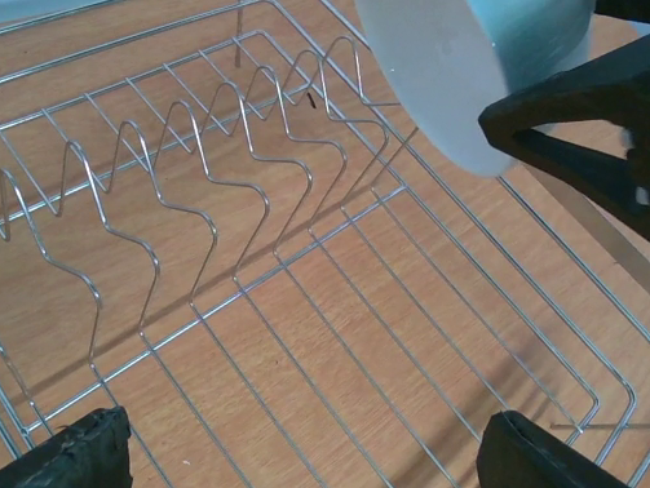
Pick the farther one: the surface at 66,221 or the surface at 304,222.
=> surface at 304,222
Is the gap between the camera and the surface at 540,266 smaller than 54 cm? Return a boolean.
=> true
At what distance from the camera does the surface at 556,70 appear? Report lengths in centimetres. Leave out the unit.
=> 18.1
